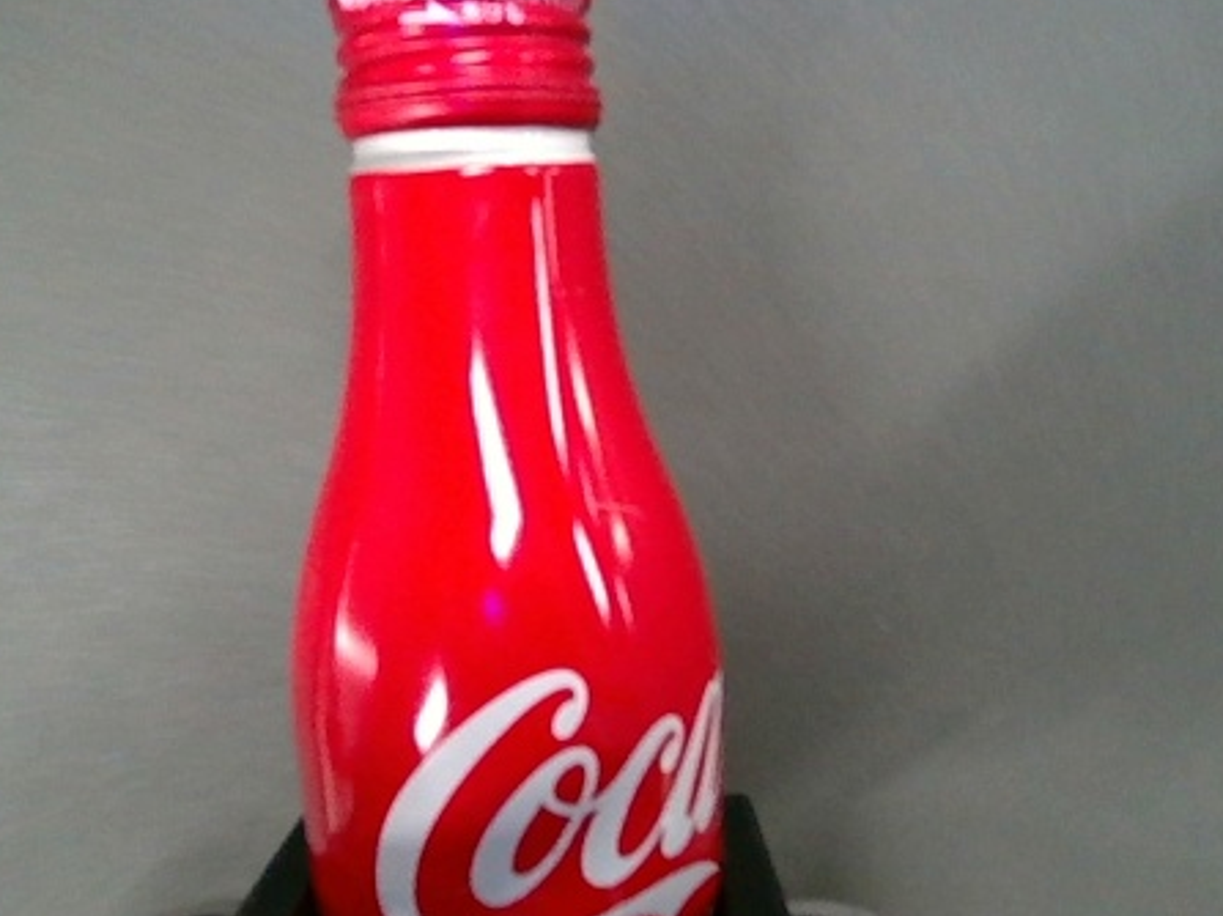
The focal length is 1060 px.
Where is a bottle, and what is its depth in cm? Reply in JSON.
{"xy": [508, 648], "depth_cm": 10.0}
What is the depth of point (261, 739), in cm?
17.6
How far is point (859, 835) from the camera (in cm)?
17.7
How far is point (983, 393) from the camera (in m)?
0.163
